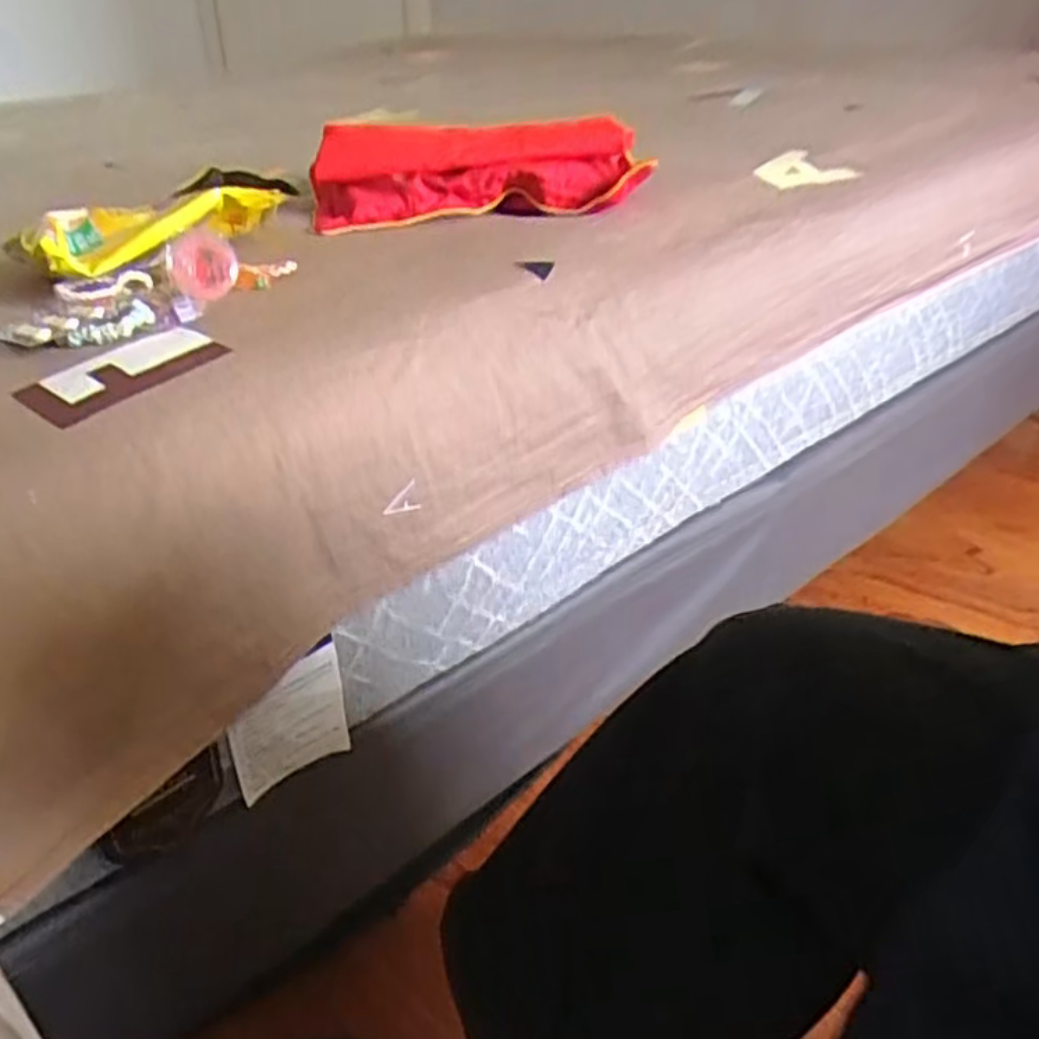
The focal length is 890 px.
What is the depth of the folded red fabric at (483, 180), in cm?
74.3
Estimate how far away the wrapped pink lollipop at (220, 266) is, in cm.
59.8
